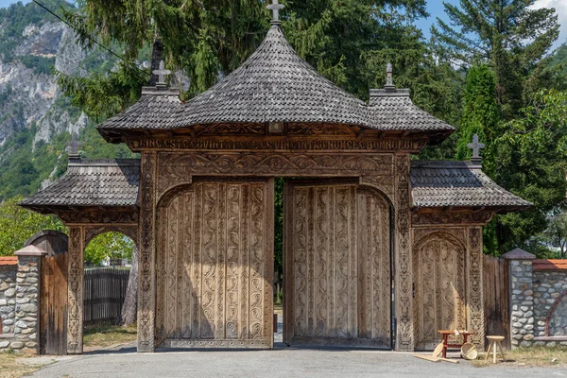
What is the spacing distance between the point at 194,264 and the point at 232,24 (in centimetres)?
944

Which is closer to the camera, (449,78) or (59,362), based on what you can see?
(59,362)

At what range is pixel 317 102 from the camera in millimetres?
12141

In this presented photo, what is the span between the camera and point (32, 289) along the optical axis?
1221 cm

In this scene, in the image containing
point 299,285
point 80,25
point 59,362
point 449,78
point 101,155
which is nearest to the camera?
point 59,362

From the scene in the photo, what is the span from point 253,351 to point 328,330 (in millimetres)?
1577

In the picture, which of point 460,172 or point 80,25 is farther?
point 80,25

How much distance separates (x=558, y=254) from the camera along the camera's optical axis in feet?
141

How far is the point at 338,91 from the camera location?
12875 millimetres

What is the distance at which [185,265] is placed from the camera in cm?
1295

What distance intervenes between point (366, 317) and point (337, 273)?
3.14ft

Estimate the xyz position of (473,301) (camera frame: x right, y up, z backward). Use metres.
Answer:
(3.39, -2.01, -12.74)

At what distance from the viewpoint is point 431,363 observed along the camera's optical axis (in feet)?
37.5

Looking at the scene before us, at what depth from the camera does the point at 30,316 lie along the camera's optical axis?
1219 cm

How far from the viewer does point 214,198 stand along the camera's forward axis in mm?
13109

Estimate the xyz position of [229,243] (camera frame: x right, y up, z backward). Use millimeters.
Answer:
(-992, -992, -13055)

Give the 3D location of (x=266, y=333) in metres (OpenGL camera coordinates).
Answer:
(-0.31, -2.59, -12.87)

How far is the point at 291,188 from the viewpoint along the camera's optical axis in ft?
45.2

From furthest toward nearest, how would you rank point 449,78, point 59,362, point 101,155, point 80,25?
1. point 101,155
2. point 449,78
3. point 80,25
4. point 59,362

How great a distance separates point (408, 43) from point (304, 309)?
691 inches

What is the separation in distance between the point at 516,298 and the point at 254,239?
481 centimetres

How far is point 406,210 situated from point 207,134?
3772 millimetres

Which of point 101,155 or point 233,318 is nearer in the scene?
point 233,318
